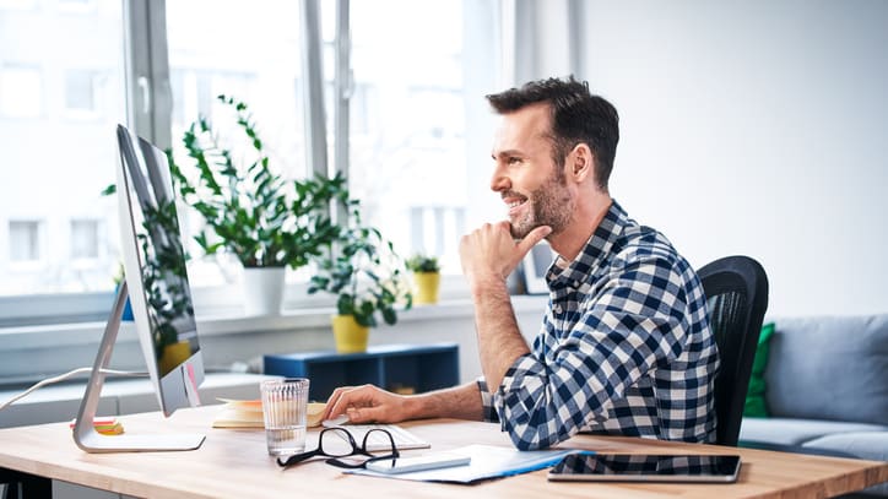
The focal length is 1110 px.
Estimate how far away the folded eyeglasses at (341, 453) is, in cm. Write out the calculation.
Edge pixels: (276, 457), (399, 456)
Actual span: about 18.4 cm
Span in the image = sqrt((399 - 276)^2 + (457 - 456)^2) = 123 px
Depth = focal length * actual span / span in the image = 1110 * 18.4 / 123 = 166.0 cm
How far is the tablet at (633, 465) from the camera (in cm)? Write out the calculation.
Edge pixels: (552, 467), (740, 469)
Actual span: about 24.4 cm
Span in the image = sqrt((740 - 552)^2 + (469 - 467)^2) = 188 px
Depth = focal length * actual span / span in the image = 1110 * 24.4 / 188 = 144.1 cm
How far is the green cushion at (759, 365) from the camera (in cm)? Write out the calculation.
Edge pixels: (763, 324), (755, 417)
Actual span: about 35.7 cm
Span in the image = sqrt((763 - 755)^2 + (417 - 324)^2) = 93 px
Depth = focal length * actual span / span in the image = 1110 * 35.7 / 93 = 426.1 cm
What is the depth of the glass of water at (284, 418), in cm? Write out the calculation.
Edge pixels: (284, 378), (284, 456)
Actual span: about 12.2 cm
Span in the image = 456 - 378 = 78 px
Depth = focal length * actual span / span in the image = 1110 * 12.2 / 78 = 173.6 cm
